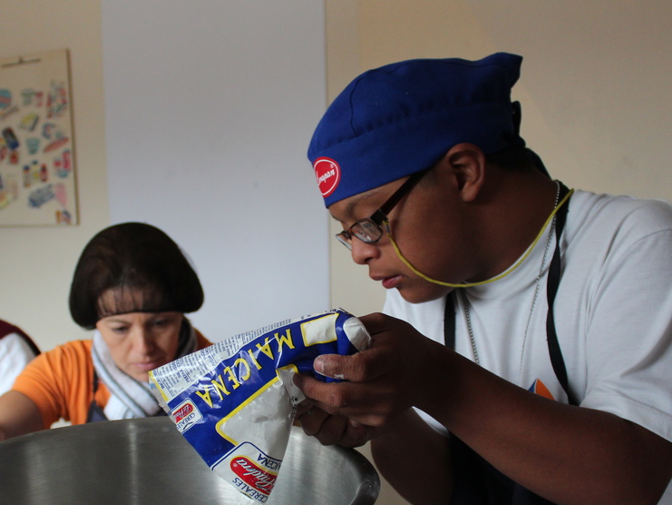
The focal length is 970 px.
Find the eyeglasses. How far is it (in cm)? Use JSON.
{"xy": [377, 216], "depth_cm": 117.4}
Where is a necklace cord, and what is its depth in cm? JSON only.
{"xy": [491, 278], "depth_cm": 123.2}
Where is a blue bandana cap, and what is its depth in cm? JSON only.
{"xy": [412, 120], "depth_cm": 112.4}
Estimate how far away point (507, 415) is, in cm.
100.4
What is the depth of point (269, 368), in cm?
95.0
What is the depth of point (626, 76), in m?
2.12
